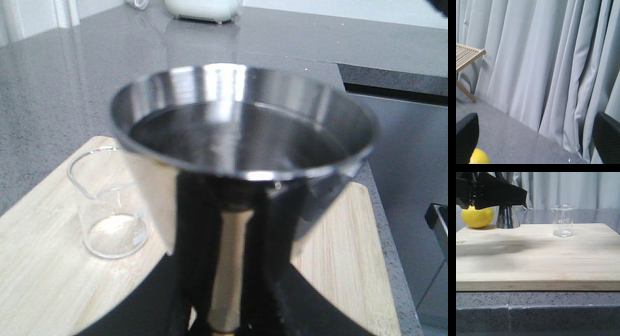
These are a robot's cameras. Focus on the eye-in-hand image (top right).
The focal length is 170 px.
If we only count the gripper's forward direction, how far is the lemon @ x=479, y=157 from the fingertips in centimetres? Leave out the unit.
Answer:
16.9
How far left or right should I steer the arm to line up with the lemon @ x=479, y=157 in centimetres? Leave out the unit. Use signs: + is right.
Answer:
-11.8
